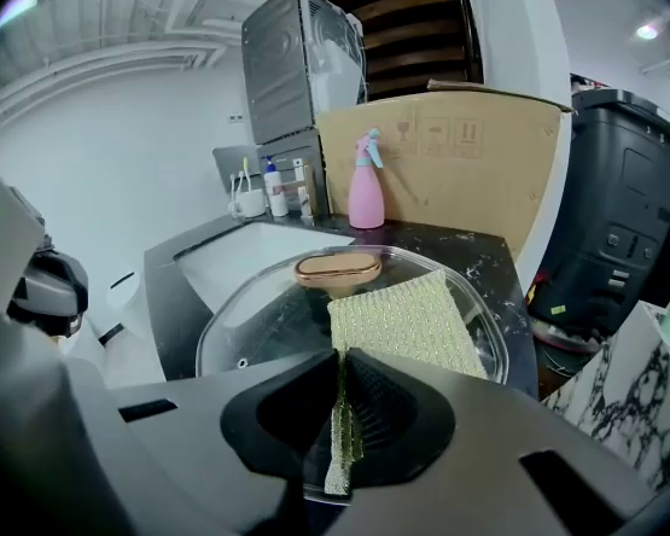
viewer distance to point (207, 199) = 1868 mm
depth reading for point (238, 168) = 1904 mm
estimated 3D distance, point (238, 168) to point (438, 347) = 2516 mm
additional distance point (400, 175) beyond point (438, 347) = 249 mm
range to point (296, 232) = 508 mm
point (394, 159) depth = 340 mm
